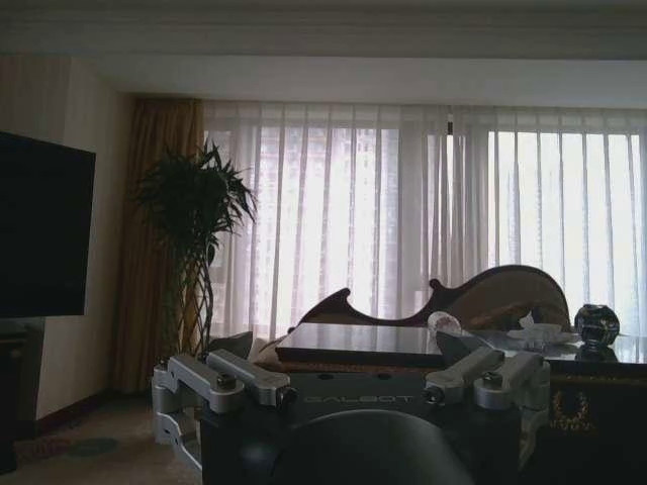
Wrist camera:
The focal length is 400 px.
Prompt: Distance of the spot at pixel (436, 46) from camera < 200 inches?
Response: Yes.

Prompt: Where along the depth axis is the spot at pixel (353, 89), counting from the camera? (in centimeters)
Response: Roughly 275.2 centimeters.

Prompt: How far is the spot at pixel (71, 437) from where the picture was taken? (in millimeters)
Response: Roughly 2272 millimeters.

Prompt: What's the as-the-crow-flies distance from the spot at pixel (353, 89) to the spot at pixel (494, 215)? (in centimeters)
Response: Roughly 145.2 centimeters.

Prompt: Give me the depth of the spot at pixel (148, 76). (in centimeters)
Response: Roughly 262.0 centimeters.

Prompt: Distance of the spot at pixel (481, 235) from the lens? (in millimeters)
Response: Roughly 3093 millimeters.

